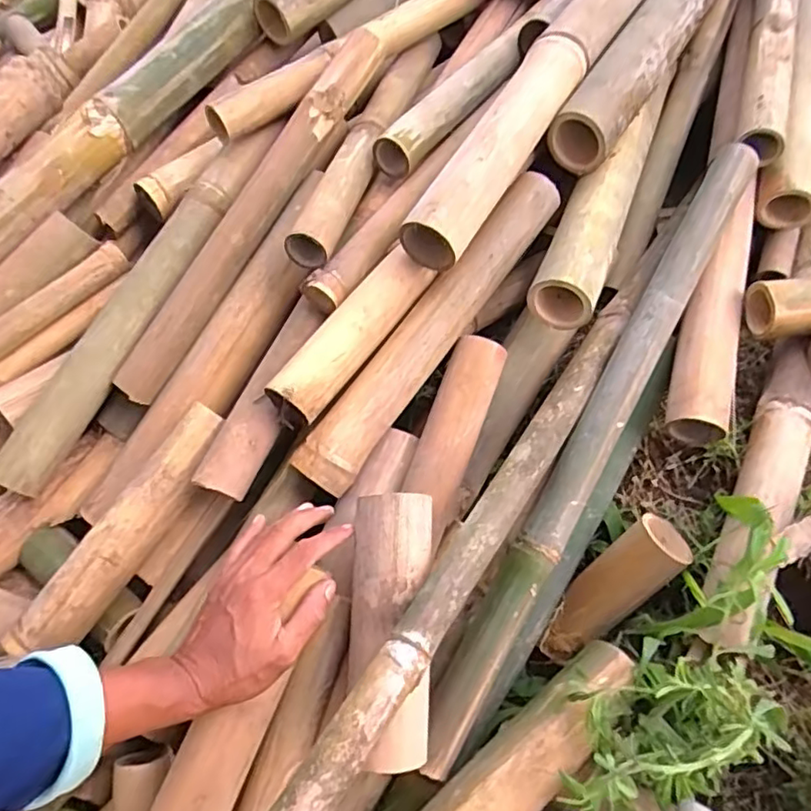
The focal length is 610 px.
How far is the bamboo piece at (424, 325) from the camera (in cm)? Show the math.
Opposite edges: (541, 177), (312, 481)
Real size ≈ 39.1 cm
Size in pixels = √((541 − 312)² + (481 − 177)²) = 381 px
Distance = focal length × real size ÷ size in pixels = 610 × 39.1 ÷ 381 = 62.6 cm
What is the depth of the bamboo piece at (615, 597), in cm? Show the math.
Opposite edges: (542, 652), (676, 529)
Real size ≈ 18.1 cm
Size in pixels = √((676 − 542)² + (652 − 529)²) = 182 px
Distance = focal length × real size ÷ size in pixels = 610 × 18.1 ÷ 182 = 60.7 cm
